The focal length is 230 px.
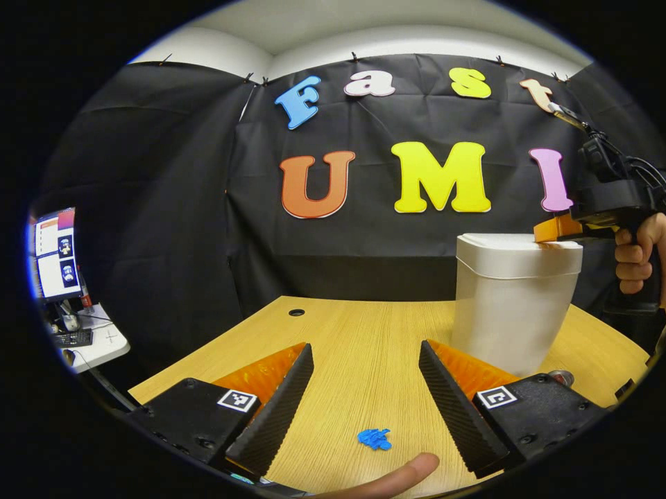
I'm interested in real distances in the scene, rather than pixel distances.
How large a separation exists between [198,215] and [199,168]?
0.692 feet

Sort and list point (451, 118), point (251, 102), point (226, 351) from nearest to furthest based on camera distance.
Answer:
point (226, 351) → point (451, 118) → point (251, 102)

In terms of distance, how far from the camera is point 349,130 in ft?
2.38

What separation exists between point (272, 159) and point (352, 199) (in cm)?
39.8

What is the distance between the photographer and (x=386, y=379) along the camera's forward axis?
317 mm

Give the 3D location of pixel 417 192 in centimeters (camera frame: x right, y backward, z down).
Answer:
(26.8, -65.5, -21.3)

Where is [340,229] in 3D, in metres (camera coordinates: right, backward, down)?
(0.023, -0.745, -0.076)

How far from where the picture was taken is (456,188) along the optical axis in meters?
0.62

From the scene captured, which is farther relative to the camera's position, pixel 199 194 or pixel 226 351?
pixel 199 194

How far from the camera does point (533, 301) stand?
19.2cm

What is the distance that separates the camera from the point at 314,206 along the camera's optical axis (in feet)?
2.54

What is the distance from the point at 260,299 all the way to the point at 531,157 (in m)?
1.25

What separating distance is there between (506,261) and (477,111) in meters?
0.82

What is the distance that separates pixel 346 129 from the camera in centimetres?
72.8

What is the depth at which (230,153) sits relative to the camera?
2.790ft

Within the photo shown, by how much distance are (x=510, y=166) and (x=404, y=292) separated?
0.66 metres

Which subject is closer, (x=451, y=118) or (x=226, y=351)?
(x=226, y=351)

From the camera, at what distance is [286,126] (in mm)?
789

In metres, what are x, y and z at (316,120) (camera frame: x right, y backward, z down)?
(-0.093, -0.757, -0.587)

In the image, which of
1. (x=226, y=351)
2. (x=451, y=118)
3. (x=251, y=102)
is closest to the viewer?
(x=226, y=351)

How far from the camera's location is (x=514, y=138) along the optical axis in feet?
1.75

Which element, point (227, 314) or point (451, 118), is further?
point (227, 314)

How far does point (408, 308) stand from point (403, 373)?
309 mm
